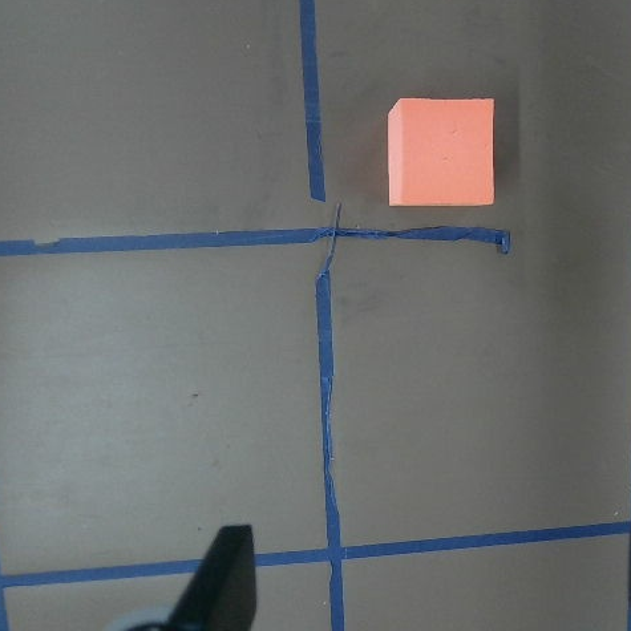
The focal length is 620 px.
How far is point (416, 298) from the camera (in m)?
0.45
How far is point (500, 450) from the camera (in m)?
0.47
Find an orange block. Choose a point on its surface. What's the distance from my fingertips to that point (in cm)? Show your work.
Where the fingertips would meet: pixel (437, 536), depth: about 16.0 cm
Orange block: pixel (440, 138), depth: about 37.1 cm
Ahead = object depth - fingertip depth = 37.1 - 16.0 = 21.1 cm
Right of the fingertips: about 1.8 cm
Down from the fingertips: about -16.4 cm
Total distance = sqrt(ahead^2 + right^2 + down^2) = sqrt(21.1^2 + 1.8^2 + (-16.4)^2) = 26.8 cm
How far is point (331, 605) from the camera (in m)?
0.48
